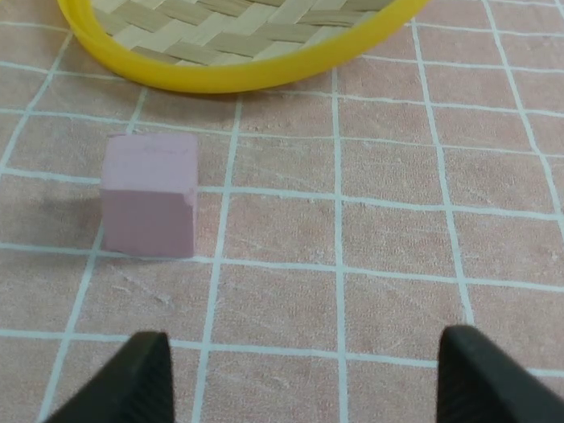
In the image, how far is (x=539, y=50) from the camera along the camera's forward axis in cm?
41.7

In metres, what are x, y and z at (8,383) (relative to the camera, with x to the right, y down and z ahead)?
(-0.090, 0.057, 0.243)

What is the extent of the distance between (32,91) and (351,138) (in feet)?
0.519

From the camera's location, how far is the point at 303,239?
11.75 inches

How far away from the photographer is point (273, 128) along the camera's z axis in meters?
0.350

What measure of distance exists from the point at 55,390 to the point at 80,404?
16.2 centimetres

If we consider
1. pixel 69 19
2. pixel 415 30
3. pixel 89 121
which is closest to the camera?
pixel 89 121

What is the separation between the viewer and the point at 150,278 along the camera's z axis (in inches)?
10.96

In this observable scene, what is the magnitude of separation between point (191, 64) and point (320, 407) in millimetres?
195

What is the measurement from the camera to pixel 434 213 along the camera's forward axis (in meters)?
0.314

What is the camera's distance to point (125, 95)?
0.360 m

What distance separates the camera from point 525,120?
36.8 cm

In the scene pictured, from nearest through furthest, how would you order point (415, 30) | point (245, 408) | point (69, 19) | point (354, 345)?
point (245, 408) → point (354, 345) → point (69, 19) → point (415, 30)

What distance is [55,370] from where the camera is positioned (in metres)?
0.247

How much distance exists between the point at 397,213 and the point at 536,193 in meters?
0.067

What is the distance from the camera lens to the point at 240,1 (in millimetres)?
404

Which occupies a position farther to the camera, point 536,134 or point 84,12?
point 84,12

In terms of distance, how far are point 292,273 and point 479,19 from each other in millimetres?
236

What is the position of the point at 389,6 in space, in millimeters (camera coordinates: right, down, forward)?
(50, -95, 337)

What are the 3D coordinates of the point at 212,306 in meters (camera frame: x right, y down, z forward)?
(-0.026, 0.035, 0.271)

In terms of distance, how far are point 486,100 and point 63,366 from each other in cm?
24.7

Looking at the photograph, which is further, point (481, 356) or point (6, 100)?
point (6, 100)
